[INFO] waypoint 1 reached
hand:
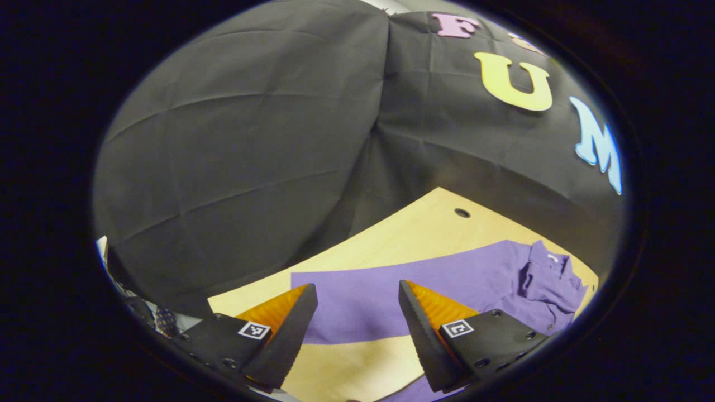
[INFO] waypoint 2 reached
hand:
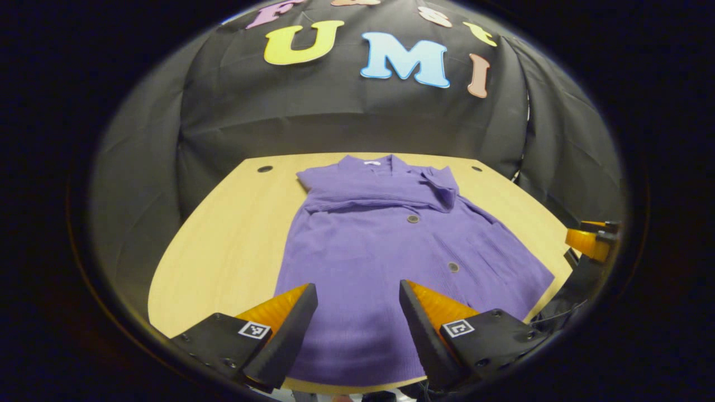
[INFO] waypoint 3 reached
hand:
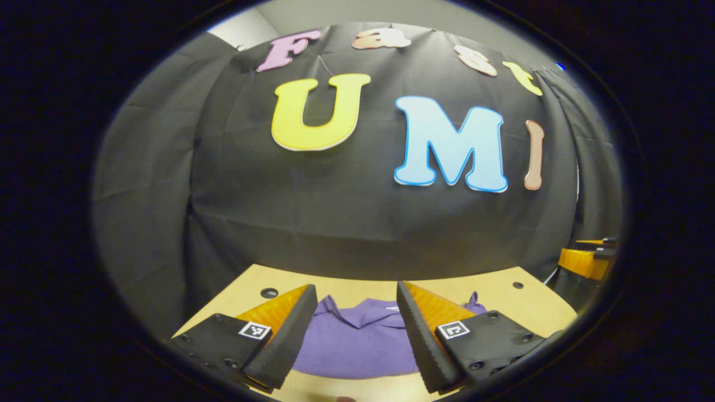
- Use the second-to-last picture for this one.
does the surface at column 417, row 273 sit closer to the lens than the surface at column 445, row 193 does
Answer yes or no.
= Yes
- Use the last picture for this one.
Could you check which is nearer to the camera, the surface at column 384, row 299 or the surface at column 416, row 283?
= surface at column 384, row 299
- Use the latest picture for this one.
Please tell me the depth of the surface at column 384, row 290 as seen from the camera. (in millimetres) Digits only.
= 518
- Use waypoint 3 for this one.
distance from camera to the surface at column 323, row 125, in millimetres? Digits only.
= 511
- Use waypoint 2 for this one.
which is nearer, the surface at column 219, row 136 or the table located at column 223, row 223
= table located at column 223, row 223
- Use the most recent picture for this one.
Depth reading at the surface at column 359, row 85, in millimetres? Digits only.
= 480
